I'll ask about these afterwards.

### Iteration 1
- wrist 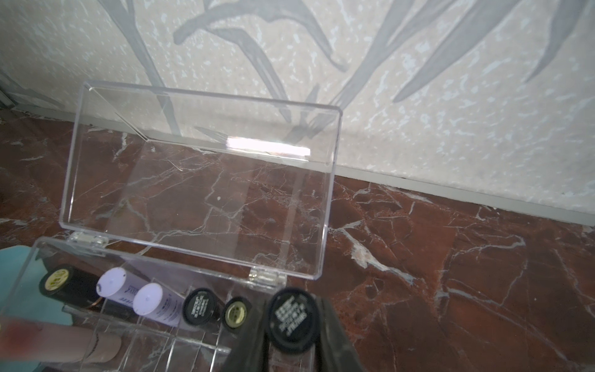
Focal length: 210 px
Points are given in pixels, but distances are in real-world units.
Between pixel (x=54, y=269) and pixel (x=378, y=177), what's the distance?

approx 33.1 cm

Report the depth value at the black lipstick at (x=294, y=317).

It's roughly 6.3 cm from the lens.

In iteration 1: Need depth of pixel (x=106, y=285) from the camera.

Pixel (x=106, y=285) sits about 13.0 cm away.

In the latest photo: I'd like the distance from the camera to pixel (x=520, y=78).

20.6 cm or so.


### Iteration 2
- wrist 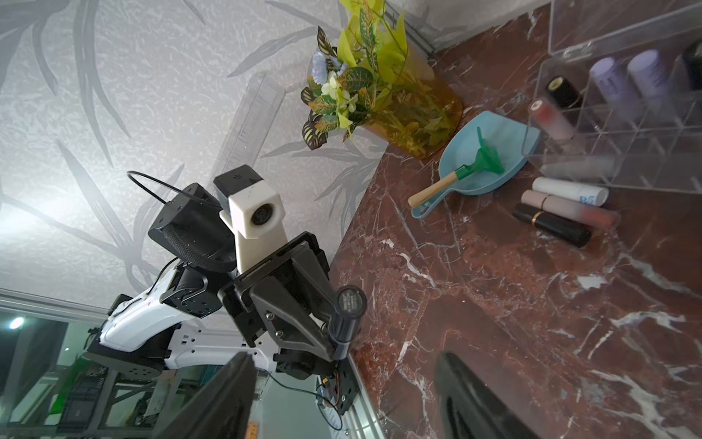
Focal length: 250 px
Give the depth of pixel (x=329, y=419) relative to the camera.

Around 52.1 cm.

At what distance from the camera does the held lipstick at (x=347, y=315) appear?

I'd say 14.1 cm.

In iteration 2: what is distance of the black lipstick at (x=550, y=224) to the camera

Somewhere near 28.3 cm.


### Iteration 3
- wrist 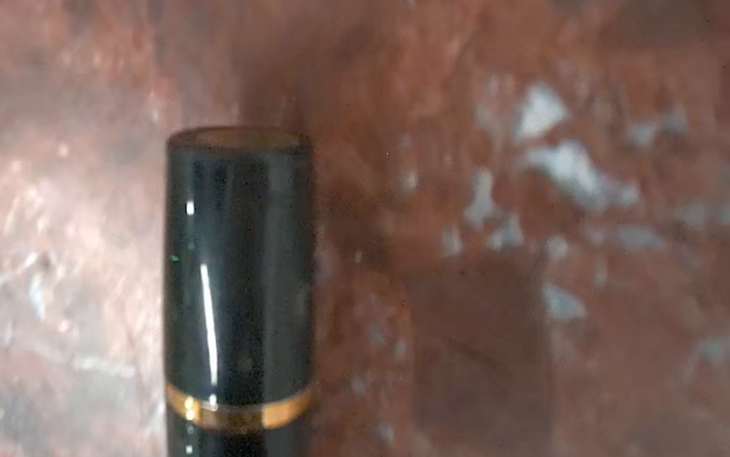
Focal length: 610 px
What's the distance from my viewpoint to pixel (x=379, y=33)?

Around 8.4 cm.

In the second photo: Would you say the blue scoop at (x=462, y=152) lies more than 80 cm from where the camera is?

No.

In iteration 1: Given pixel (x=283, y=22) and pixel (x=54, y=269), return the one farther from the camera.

Pixel (x=283, y=22), it's more distant.

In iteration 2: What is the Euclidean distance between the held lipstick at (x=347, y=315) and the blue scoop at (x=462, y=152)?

About 42.2 cm apart.

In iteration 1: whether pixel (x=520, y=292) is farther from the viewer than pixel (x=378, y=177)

No.

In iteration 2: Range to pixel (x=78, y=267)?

Looks like 64.1 cm.

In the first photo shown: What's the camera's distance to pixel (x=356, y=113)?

Maybe 27.1 cm.

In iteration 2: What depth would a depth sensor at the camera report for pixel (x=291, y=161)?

73.0 cm, roughly.

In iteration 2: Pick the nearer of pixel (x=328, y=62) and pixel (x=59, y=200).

Pixel (x=328, y=62) is the nearer one.

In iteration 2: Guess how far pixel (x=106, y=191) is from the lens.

It's 61.7 cm away.

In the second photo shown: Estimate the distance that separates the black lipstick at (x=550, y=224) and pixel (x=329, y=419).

Estimated: 52.5 cm.

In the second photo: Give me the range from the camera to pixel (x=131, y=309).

35.2 cm or so.

